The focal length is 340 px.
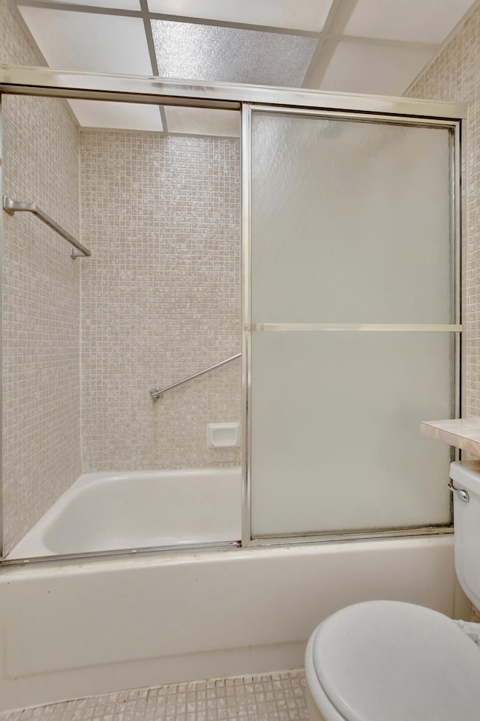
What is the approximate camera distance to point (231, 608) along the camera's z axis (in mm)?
1150

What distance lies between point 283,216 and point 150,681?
5.44ft

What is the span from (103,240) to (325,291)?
1394 millimetres

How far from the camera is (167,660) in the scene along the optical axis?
1150mm

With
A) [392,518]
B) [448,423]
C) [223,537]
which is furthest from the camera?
[223,537]

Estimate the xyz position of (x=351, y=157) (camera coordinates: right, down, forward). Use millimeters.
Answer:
(408, -742, 1247)

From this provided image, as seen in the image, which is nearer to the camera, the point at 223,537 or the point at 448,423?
the point at 448,423

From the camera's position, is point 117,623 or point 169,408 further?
point 169,408

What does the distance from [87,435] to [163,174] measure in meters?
1.59

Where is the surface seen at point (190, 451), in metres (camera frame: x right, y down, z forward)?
(-0.30, 0.56, 2.08)

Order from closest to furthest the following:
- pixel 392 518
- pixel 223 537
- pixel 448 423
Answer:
1. pixel 448 423
2. pixel 392 518
3. pixel 223 537

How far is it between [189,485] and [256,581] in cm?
92

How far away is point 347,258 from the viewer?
4.09 feet

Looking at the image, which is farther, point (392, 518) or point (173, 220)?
point (173, 220)

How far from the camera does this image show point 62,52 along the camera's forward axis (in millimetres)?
1402

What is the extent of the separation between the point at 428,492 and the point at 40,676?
58.5 inches

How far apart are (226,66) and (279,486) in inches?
69.5

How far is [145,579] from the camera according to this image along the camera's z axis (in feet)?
3.69

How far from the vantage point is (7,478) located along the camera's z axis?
1.19 m

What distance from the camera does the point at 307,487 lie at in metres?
1.25

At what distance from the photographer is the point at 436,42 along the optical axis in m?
1.33

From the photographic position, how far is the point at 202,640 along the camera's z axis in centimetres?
114

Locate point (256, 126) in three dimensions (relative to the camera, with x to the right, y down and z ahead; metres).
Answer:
(0.06, -0.82, 1.20)
